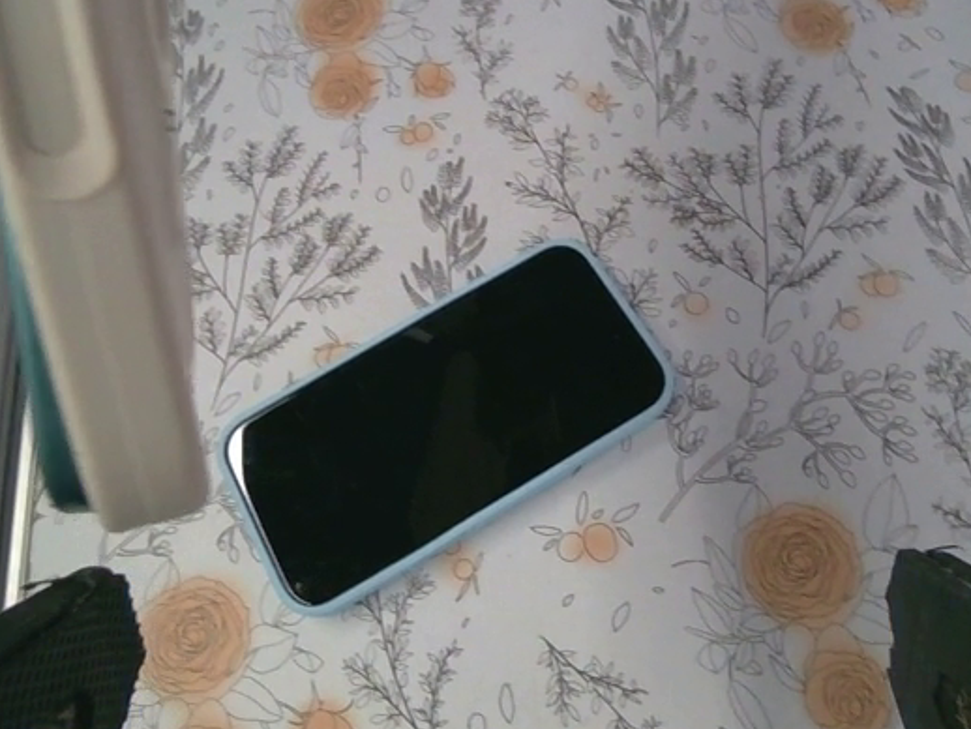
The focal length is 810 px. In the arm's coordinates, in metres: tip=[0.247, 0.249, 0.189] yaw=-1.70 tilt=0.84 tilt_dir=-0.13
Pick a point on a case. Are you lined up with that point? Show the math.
Case: pixel (649, 413)
Going straight down, the gripper lands at: (530, 638)
Gap right in the image ≈ 0.041 m
Gap up in the image ≈ 0.070 m
Image right, in the arm's axes = (cos(yaw), sin(yaw)) = (cos(-1.70), sin(-1.70)) = (-0.129, -0.992)
Image up, in the arm's axes = (-sin(yaw), cos(yaw)) = (0.992, -0.129)
Move = gap right × image right + gap up × image up = 0.041 × (-0.129, -0.992) + 0.070 × (0.992, -0.129) = (0.064, -0.050) m
Target = tip + move = (0.247, 0.249) + (0.064, -0.050) = (0.311, 0.199) m
Distance to move = √(0.064² + (-0.050)²) = 0.081 m
Lined up (within 0.02 m)? 0.081 ≥ 0.02, so no
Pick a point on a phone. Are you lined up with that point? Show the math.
Phone: pixel (518, 379)
Going straight down, the gripper lands at: (530, 638)
Gap right in the image ≈ -0.003 m
Gap up in the image ≈ 0.083 m
Image right, in the arm's axes = (cos(yaw), sin(yaw)) = (cos(-1.70), sin(-1.70)) = (-0.129, -0.992)
Image up, in the arm's axes = (-sin(yaw), cos(yaw)) = (0.992, -0.129)
Move = gap right × image right + gap up × image up = -0.003 × (-0.129, -0.992) + 0.083 × (0.992, -0.129) = (0.083, -0.008) m
Target = tip + move = (0.247, 0.249) + (0.083, -0.008) = (0.330, 0.241) m
Distance to move = √(0.083² + (-0.008)²) = 0.083 m
Lined up (within 0.02 m)? 0.083 ≥ 0.02, so no
